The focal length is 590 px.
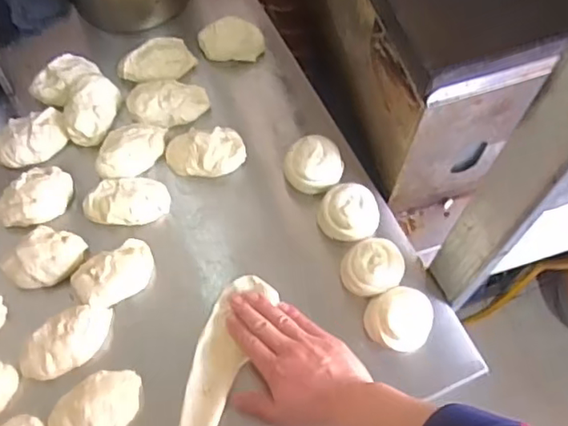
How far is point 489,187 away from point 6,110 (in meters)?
0.645

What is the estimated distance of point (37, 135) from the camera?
749 mm

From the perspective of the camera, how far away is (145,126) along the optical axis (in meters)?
0.771

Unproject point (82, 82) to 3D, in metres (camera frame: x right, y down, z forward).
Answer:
(-0.262, -0.164, 0.788)

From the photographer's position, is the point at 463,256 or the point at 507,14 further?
the point at 507,14

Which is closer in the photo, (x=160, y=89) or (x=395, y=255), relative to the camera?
(x=395, y=255)

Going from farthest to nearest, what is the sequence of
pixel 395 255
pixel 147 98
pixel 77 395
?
pixel 147 98 → pixel 395 255 → pixel 77 395

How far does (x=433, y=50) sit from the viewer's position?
75.6 cm

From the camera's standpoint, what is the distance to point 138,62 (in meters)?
0.805

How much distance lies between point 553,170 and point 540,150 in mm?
18

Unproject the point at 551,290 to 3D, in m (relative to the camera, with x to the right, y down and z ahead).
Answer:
(0.707, 0.216, 1.609)

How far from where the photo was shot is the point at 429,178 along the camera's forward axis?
742 mm

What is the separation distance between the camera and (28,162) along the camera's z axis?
74.8cm

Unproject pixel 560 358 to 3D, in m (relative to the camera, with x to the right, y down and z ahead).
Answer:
(0.735, 0.396, 1.590)

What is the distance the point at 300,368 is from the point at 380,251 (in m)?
0.161

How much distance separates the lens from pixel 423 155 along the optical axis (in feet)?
2.222

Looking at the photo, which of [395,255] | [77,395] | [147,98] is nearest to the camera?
[77,395]

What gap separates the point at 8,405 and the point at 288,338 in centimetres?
31.5

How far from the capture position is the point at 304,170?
718 mm

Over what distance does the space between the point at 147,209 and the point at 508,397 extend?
131.1 centimetres

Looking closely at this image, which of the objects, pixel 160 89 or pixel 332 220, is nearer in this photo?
pixel 332 220

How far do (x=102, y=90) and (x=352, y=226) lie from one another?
36.7 centimetres

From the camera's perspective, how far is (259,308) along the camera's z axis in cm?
64.2
